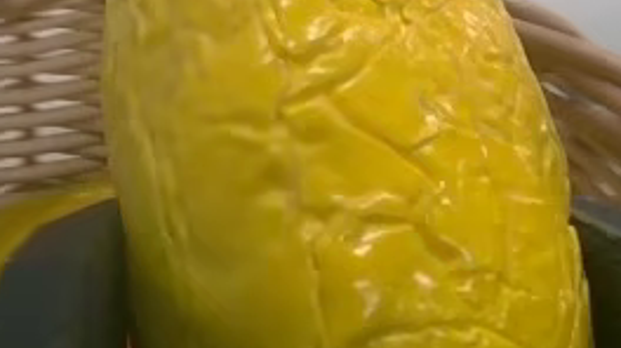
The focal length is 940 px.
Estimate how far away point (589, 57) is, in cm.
17.5
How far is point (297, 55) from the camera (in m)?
0.081
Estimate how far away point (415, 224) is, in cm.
7.5
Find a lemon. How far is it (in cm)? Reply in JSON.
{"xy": [363, 344], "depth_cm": 7.1}
